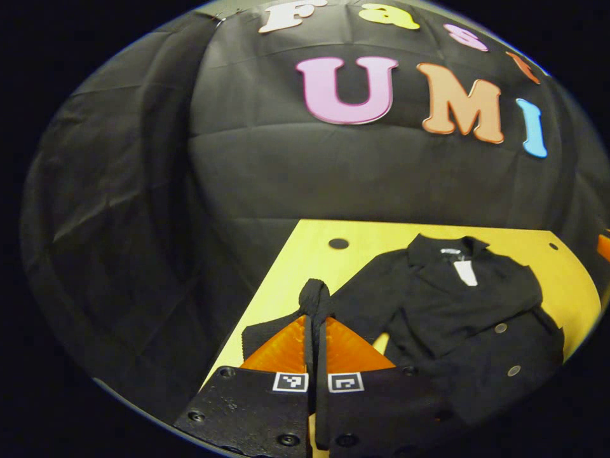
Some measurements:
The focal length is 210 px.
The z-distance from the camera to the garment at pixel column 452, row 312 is 21.9 centimeters.
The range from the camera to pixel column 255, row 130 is 57.1 centimeters.
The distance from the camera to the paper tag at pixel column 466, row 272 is 29.1 centimeters.
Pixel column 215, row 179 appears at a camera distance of 65.8 centimeters.
